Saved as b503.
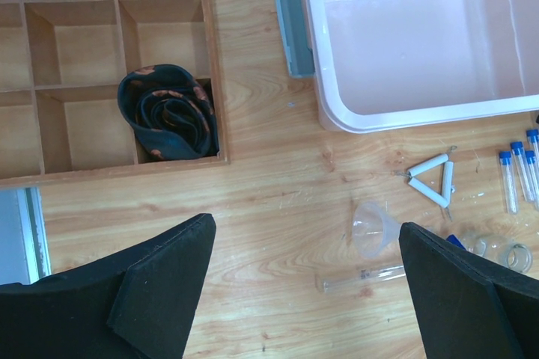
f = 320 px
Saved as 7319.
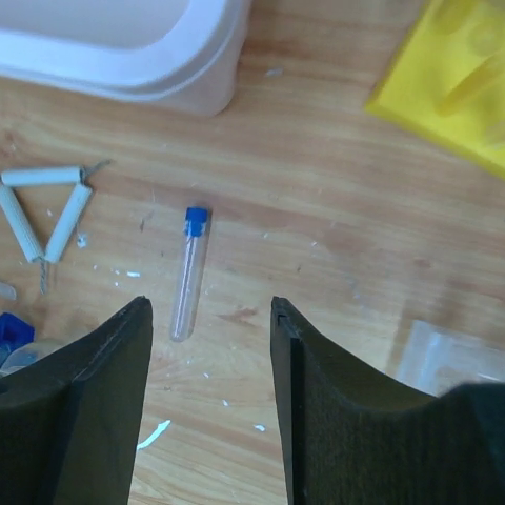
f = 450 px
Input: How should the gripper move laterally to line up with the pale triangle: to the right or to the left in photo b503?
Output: right
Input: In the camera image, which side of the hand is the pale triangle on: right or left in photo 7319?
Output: left
